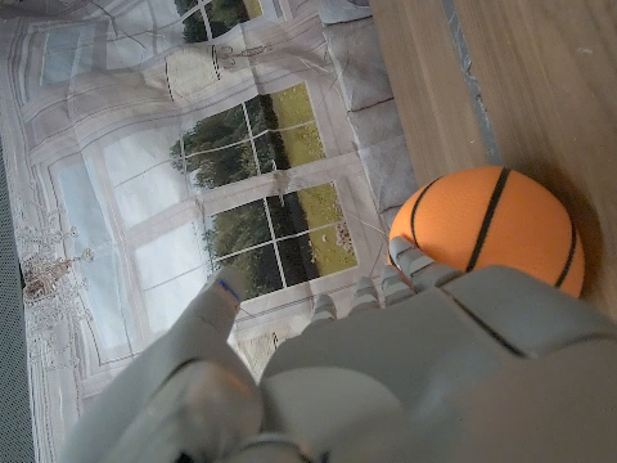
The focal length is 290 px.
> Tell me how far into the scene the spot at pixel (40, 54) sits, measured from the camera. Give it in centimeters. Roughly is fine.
The spot at pixel (40, 54) sits about 70 centimeters away.
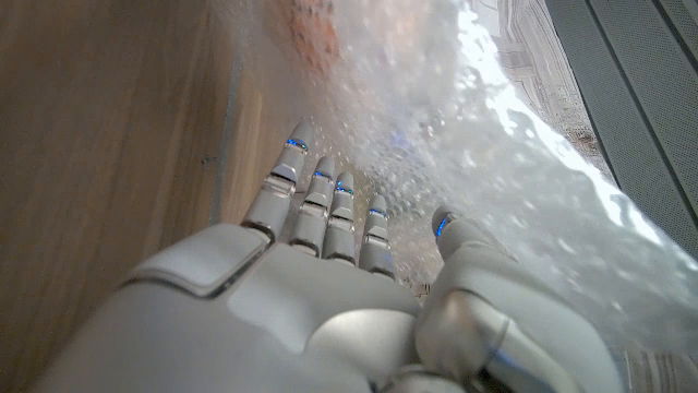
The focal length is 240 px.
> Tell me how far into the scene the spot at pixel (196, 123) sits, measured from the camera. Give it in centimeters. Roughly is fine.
The spot at pixel (196, 123) sits about 24 centimeters away.
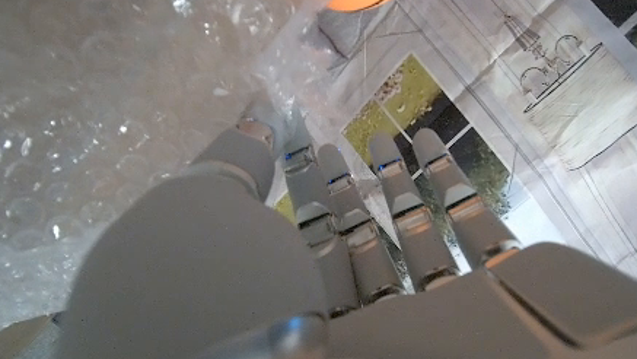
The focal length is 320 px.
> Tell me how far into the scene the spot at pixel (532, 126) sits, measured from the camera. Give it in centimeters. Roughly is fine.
The spot at pixel (532, 126) sits about 43 centimeters away.
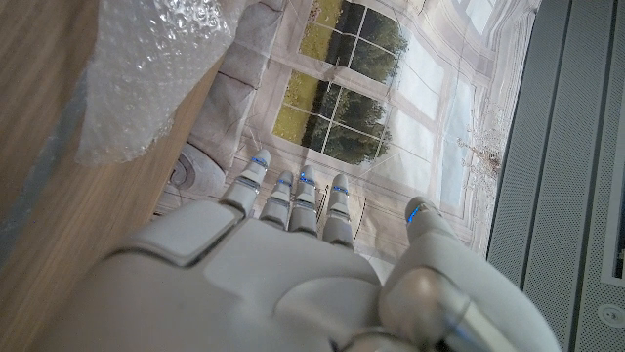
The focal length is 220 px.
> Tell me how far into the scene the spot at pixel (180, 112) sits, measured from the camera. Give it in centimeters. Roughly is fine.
The spot at pixel (180, 112) sits about 39 centimeters away.
